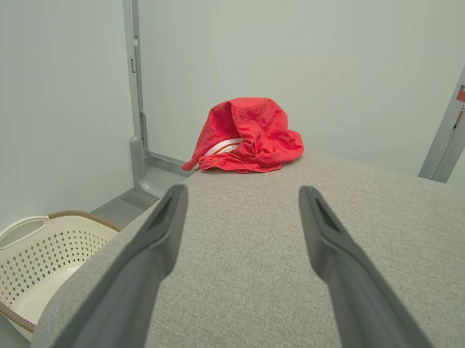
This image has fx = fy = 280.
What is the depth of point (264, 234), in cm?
31.4
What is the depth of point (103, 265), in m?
0.285
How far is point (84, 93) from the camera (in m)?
0.644
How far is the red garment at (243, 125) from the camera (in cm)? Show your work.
Physical size ≈ 13.2 cm
Opposite edges: (243, 97), (243, 173)
Size in pixels = 173 − 97 = 76 px
Distance = focal length × physical size / size in pixels = 280 × 13.2 / 76 = 48.6 cm
